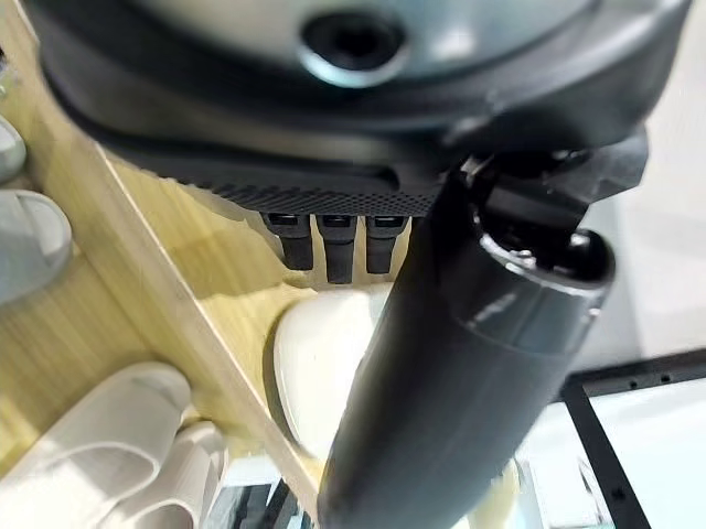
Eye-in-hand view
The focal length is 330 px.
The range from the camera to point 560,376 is 6.3 centimetres.
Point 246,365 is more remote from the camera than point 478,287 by 9.5 centimetres.
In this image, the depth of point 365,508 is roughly 8.8 centimetres.
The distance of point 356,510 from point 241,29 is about 10.7 centimetres.
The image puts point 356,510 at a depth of 9.1 centimetres.
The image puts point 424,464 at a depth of 7.4 centimetres.
